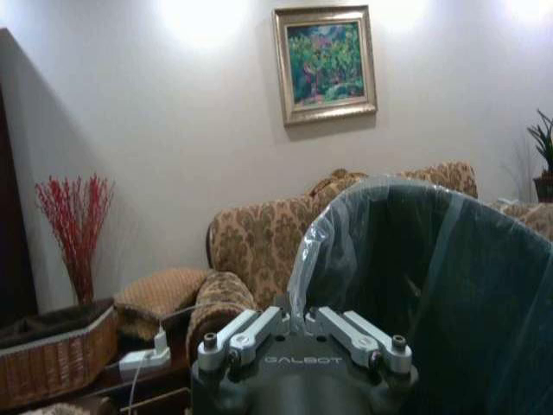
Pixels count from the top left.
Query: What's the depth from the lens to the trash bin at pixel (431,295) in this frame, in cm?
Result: 29.5 centimeters
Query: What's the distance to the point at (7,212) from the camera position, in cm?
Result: 167.8 centimeters
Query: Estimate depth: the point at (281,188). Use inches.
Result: 85.5 inches
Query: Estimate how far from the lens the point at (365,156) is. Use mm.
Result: 2321 millimeters
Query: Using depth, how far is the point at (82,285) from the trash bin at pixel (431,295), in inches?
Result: 78.1 inches
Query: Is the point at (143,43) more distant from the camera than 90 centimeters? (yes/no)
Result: Yes
